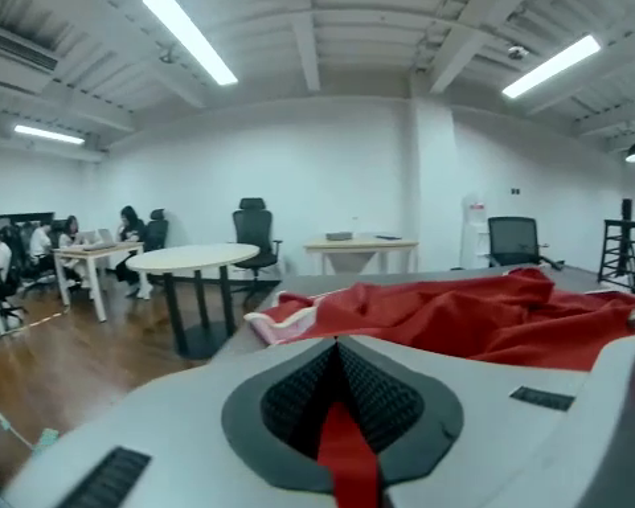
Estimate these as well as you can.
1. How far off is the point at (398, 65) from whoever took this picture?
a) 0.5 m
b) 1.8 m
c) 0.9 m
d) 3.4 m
b)
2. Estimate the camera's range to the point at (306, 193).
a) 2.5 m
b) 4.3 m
a)
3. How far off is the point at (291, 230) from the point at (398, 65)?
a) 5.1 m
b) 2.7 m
b)
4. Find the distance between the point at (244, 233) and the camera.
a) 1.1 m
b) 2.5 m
b)
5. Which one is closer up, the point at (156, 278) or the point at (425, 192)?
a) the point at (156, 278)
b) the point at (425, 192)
b)
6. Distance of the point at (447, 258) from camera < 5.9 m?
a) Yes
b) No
a)
